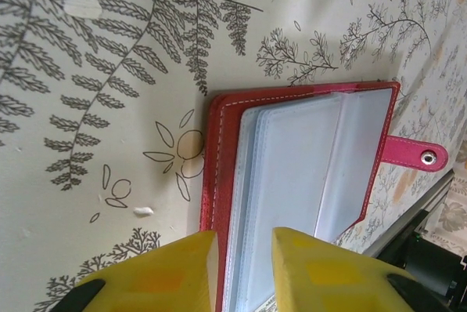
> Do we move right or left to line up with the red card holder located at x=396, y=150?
right
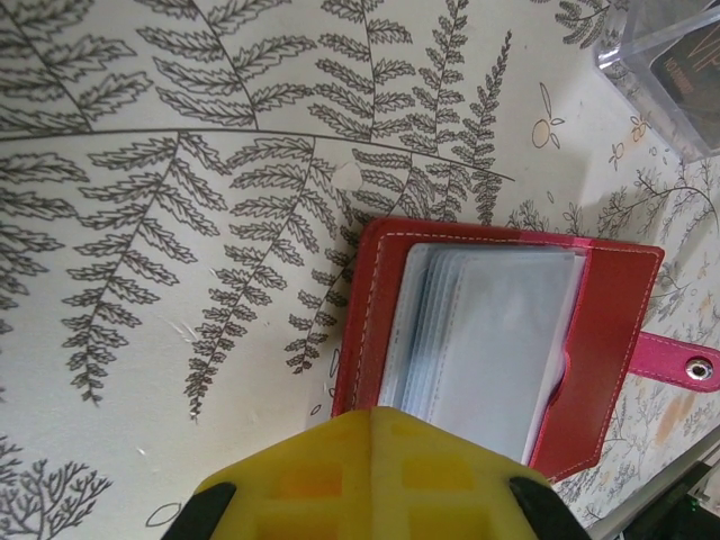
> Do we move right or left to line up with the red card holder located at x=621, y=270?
right
